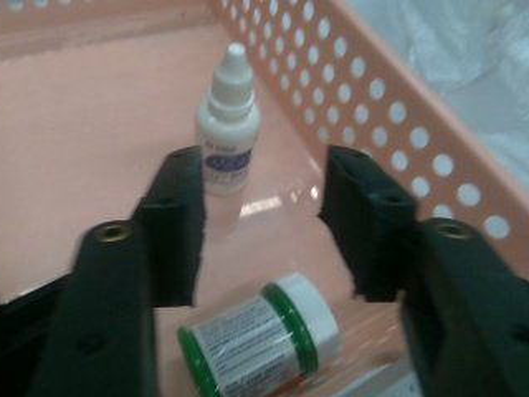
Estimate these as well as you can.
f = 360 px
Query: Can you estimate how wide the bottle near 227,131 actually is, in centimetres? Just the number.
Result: 2.9
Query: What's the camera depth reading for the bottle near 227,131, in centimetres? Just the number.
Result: 15.8
